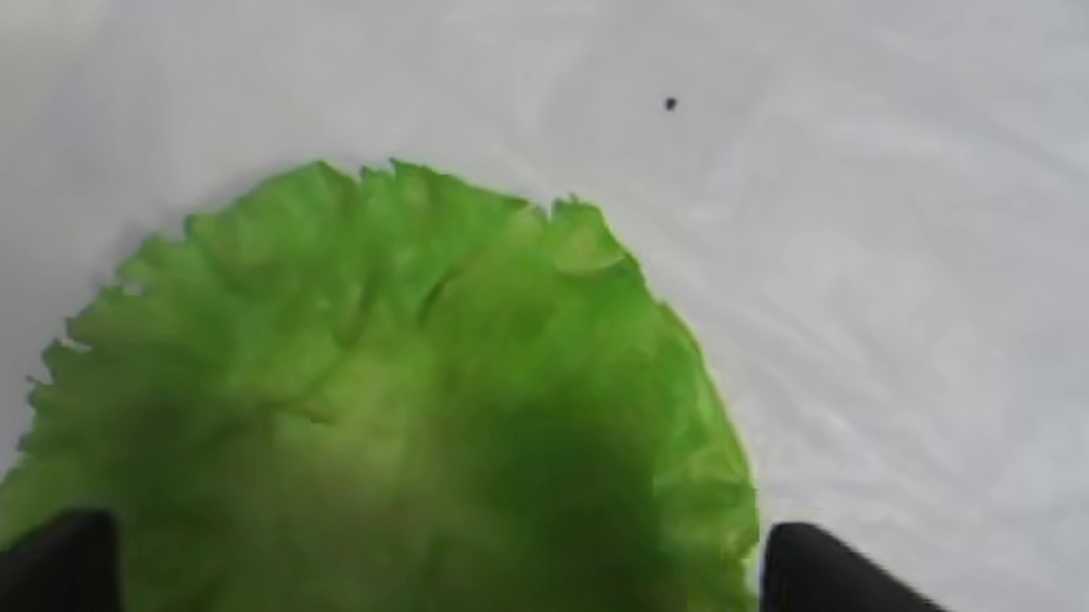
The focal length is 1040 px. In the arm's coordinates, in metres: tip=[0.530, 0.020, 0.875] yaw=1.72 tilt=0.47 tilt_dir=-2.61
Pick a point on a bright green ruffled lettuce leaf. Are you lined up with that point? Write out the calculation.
Bright green ruffled lettuce leaf: at (383, 538)
Where the gripper would land: (498, 531)
Error right in the picture ≈ -0.018 m
Error up in the picture ≈ -0.001 m
Picture right, in the arm's axes = (cos(yaw), sin(yaw)) = (cos(1.72), sin(1.72)) = (-0.149, 0.989)
Picture up, in the arm's axes = (-sin(yaw), cos(yaw)) = (-0.989, -0.149)
Move = error right × picture right + error up × picture up = -0.018 × (-0.149, 0.989) + (-0.001) × (-0.989, -0.149) = (0.004, -0.018) m
New position = tip + move = (0.530, 0.020) + (0.004, -0.018) = (0.534, 0.002) m
Distance to move = √(0.004² + (-0.018)²) = 0.018 m
Lined up (within 0.02 m)? 0.018 < 0.02, so yes
